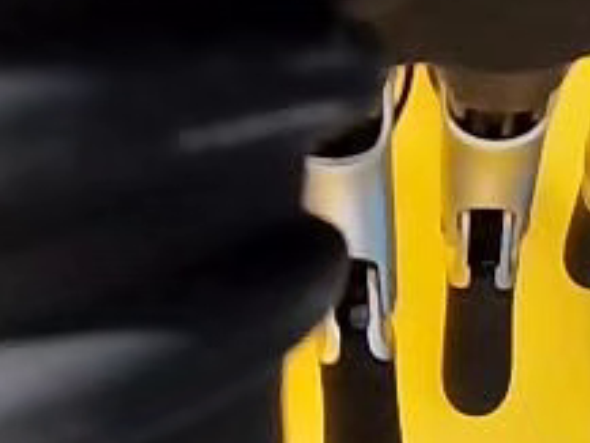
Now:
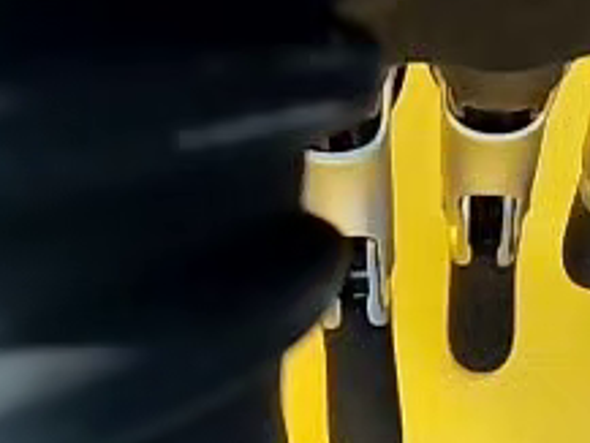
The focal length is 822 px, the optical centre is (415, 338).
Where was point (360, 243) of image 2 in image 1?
on the gripper
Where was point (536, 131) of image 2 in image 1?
on the gripper
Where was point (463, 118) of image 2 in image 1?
on the gripper
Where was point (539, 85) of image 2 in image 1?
on the gripper
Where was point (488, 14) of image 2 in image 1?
on the gripper
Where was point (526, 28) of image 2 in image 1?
on the gripper
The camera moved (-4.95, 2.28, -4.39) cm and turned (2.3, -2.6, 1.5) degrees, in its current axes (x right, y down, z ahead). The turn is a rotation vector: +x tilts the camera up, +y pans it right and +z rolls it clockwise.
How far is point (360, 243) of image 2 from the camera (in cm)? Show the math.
Match in image 1: it moves with the camera, so can't triangulate
Depth by eye ≈ 12.7 cm
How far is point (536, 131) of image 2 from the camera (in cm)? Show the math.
Match in image 1: it moves with the camera, so can't triangulate
Depth by eye ≈ 11.8 cm
